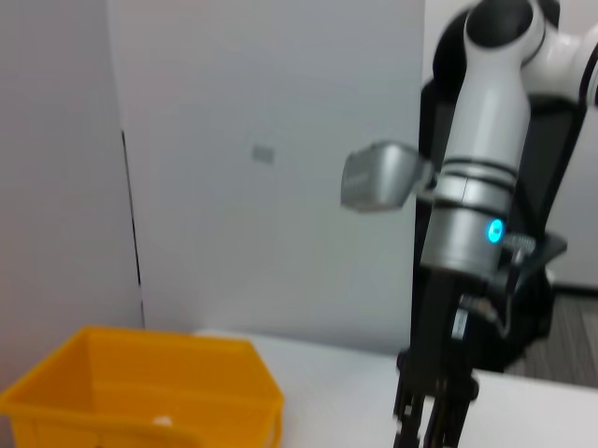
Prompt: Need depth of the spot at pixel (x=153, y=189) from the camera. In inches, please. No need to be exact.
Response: about 32 inches

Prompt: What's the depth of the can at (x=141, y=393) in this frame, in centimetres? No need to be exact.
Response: about 59 centimetres

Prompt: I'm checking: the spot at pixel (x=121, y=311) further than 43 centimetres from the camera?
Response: yes

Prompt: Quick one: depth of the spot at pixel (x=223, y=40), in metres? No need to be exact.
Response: about 0.73 metres

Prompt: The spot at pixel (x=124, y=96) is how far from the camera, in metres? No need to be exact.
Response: about 0.77 metres

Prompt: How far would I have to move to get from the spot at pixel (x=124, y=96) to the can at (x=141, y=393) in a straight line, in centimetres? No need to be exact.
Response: about 40 centimetres

